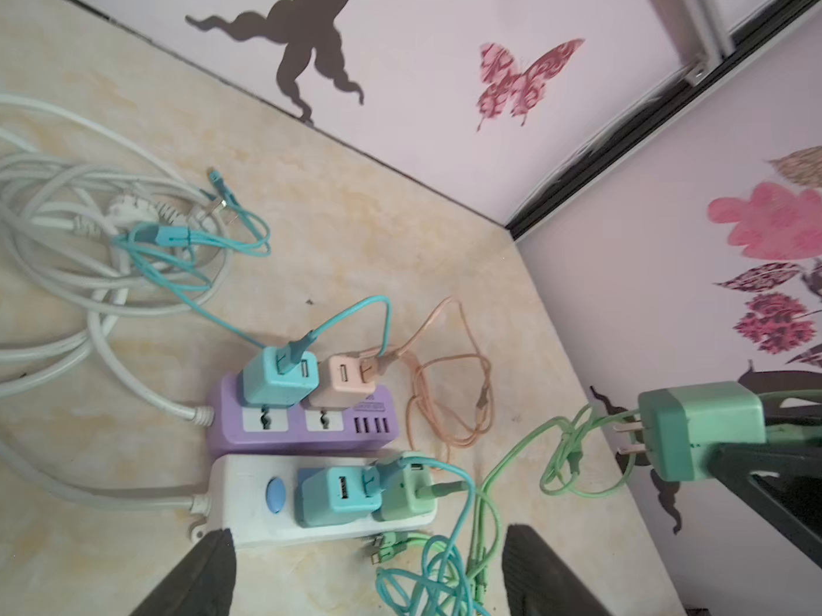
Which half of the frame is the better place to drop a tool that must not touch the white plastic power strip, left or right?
Right.
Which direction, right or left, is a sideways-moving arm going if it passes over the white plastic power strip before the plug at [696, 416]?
Right.
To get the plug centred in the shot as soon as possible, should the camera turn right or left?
Right.
